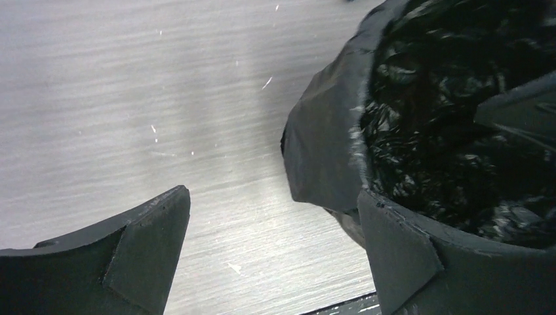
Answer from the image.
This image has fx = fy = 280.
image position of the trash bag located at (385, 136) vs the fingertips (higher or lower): Higher.
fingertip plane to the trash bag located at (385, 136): 20.5 cm.
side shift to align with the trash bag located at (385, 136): 15.7 cm to the right.
